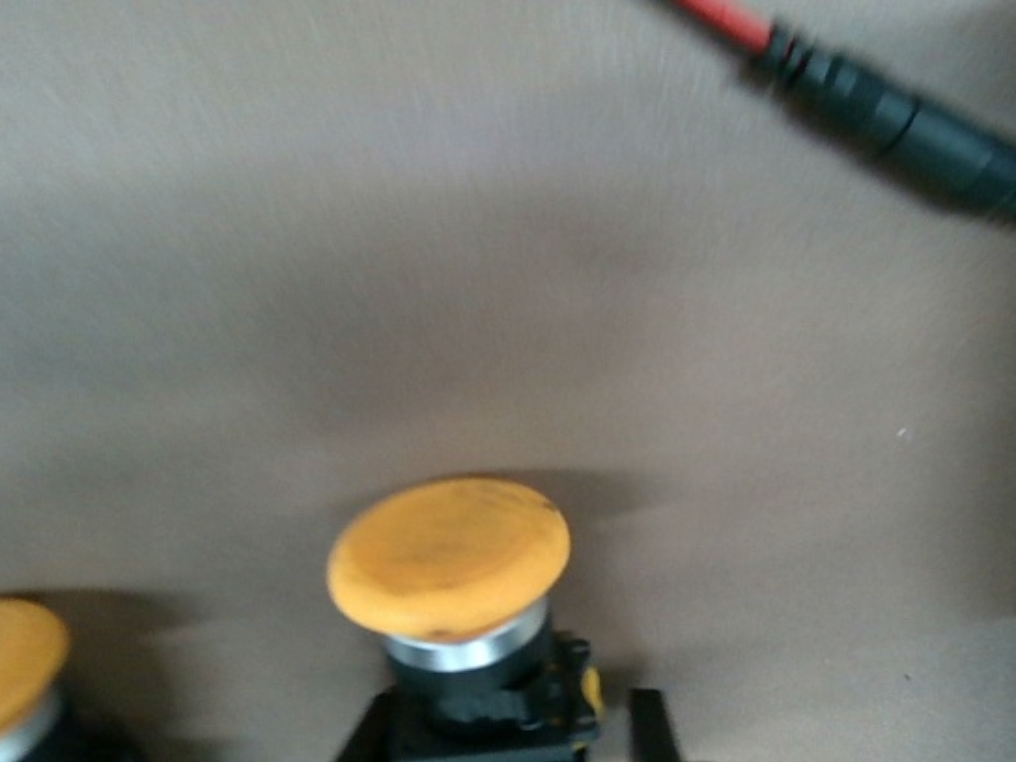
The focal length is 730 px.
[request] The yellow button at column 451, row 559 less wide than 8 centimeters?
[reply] yes
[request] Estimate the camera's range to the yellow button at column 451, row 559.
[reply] approximately 0.113 meters
